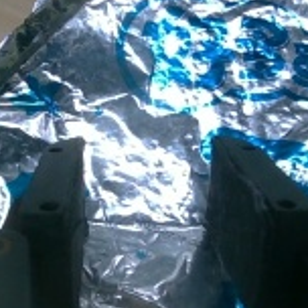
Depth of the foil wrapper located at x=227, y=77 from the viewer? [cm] Approximately 11.6 centimetres.
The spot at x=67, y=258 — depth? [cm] Approximately 7.1 centimetres.
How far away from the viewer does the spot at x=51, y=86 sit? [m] Approximately 0.114 metres.
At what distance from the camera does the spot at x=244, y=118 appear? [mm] Approximately 110 millimetres.
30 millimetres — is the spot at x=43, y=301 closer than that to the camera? Nope.
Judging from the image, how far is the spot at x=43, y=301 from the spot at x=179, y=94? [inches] Approximately 2.5 inches.
